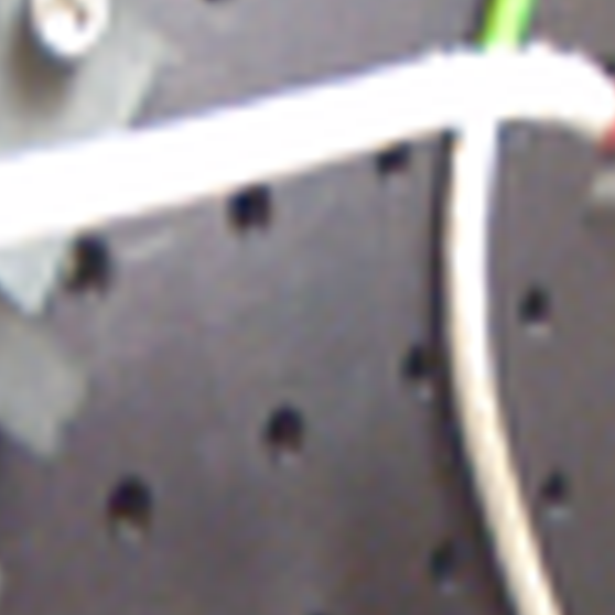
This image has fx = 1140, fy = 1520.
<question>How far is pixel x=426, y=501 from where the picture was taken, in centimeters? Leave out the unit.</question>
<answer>17</answer>
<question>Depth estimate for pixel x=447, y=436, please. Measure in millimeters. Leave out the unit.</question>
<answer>174</answer>
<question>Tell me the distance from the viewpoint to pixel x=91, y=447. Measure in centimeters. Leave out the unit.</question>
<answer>14</answer>
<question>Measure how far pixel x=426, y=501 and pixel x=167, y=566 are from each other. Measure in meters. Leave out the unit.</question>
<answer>0.04</answer>
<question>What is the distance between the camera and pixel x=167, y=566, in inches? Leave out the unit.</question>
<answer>6</answer>
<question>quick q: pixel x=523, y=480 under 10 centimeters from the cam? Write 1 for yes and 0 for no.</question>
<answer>0</answer>
